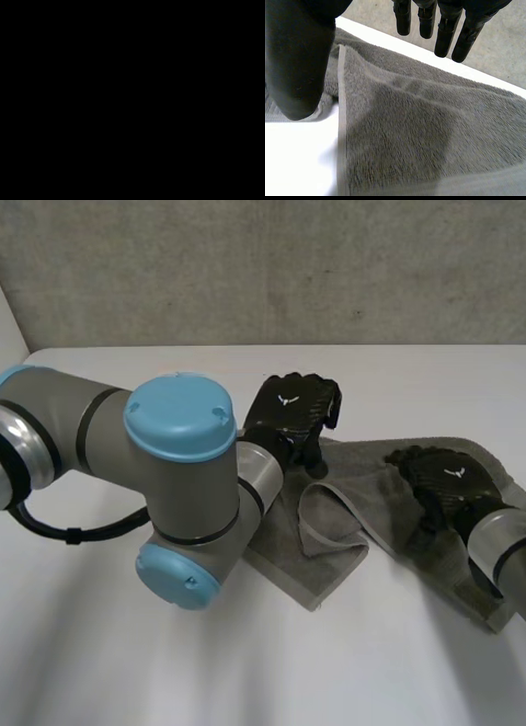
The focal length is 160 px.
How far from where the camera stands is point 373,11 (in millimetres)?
731

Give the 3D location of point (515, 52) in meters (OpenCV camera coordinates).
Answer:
(0.412, -0.150, 0.541)

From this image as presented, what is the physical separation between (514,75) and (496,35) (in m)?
0.156

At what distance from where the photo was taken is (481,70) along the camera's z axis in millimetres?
606

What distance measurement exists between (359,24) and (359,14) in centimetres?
5.6

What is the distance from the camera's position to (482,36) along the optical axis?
1.867ft

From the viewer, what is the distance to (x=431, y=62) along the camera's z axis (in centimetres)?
58.2

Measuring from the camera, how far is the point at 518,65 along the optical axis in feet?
1.796

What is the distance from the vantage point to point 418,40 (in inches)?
26.82

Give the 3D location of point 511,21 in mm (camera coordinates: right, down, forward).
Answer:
(381, -246, 518)

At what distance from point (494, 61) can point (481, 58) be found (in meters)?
0.044

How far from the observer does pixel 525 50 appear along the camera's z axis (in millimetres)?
526

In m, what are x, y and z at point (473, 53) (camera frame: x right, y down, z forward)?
(0.298, -0.162, 0.601)

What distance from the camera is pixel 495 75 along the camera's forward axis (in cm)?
59.0

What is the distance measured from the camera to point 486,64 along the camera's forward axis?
1.947 feet
